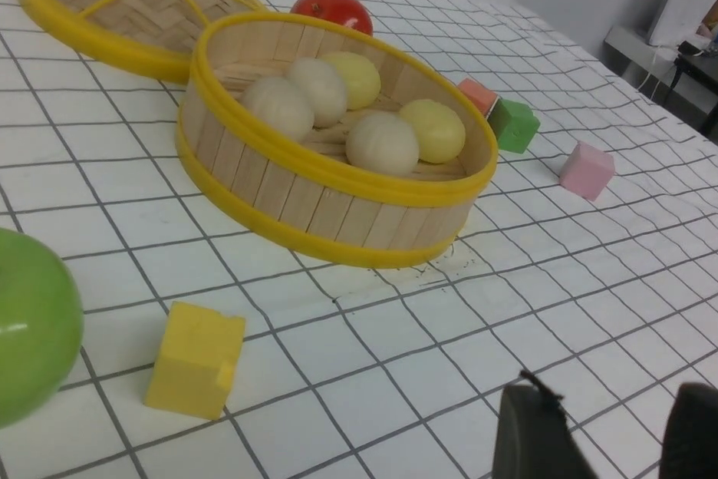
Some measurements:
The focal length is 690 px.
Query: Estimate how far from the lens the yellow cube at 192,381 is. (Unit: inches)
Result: 11.7
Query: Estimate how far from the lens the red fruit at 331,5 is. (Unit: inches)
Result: 22.1
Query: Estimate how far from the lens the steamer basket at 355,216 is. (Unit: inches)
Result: 16.1
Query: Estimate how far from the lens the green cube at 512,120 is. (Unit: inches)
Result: 24.5
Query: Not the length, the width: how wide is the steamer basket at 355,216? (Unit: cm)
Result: 19.4
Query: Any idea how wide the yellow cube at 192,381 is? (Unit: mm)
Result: 34
